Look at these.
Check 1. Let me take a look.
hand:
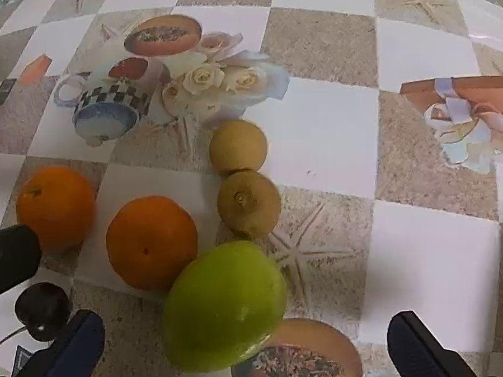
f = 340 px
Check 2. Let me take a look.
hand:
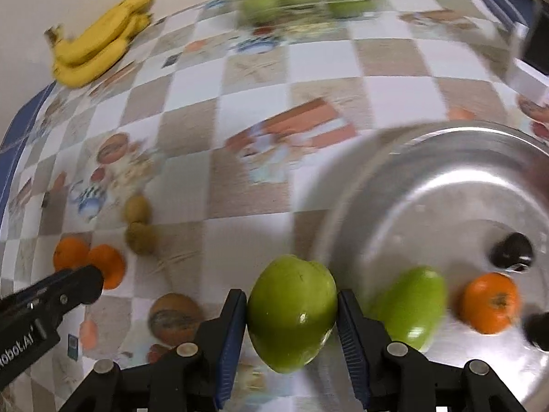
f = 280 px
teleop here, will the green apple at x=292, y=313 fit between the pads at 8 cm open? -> yes
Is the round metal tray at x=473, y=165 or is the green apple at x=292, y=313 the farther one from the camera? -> the round metal tray
